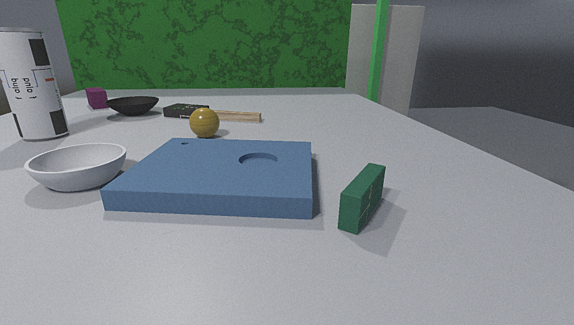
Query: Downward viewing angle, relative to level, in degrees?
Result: 22°
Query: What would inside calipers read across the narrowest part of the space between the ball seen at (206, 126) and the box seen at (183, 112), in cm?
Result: 8 cm
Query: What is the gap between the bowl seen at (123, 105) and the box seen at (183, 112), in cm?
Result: 2 cm
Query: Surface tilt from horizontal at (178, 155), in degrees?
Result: 0°
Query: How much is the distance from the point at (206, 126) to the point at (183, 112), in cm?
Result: 14 cm
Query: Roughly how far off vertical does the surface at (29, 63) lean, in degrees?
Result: 0°
